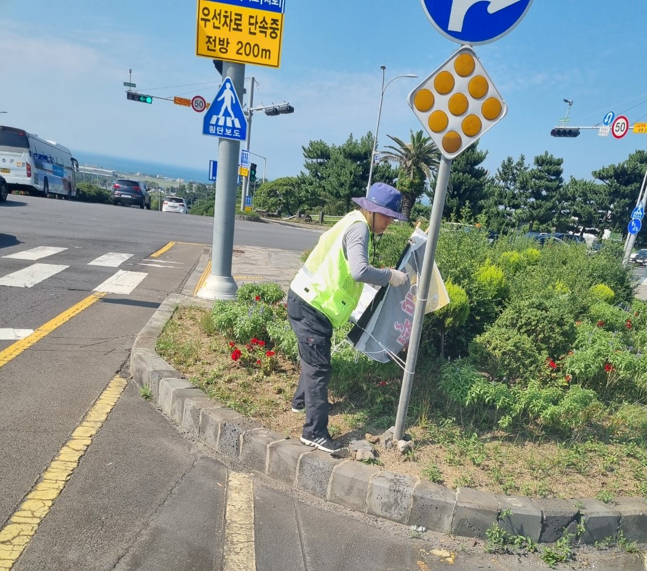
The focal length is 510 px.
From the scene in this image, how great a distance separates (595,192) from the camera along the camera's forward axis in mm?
43969

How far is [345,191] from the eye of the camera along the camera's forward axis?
4478 centimetres

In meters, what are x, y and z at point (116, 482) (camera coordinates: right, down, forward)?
(-1.24, 1.18, 3.03)

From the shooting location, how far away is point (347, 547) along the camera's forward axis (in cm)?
274

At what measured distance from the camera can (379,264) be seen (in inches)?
218

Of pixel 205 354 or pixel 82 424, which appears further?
pixel 205 354

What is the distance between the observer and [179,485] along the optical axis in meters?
3.10

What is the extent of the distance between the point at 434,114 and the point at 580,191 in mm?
47026

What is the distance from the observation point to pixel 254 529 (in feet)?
9.15

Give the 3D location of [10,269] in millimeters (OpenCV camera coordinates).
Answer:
(-4907, -256, 7934)

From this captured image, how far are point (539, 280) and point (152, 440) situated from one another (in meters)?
4.77

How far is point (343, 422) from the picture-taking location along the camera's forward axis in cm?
387

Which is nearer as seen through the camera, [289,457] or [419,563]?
[419,563]

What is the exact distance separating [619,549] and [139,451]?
305 centimetres

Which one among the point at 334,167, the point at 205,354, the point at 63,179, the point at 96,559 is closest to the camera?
the point at 96,559

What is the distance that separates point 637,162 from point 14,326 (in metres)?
49.5

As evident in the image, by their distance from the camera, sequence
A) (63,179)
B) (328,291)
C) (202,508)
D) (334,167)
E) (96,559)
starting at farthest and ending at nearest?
(334,167) → (63,179) → (328,291) → (202,508) → (96,559)

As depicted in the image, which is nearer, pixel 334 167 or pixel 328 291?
pixel 328 291

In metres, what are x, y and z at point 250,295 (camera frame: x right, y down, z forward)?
(-0.82, 0.11, 5.70)

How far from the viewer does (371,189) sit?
3441 mm

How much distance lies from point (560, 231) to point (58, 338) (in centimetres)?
4746

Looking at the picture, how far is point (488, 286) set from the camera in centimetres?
511

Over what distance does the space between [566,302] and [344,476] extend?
11.7 feet
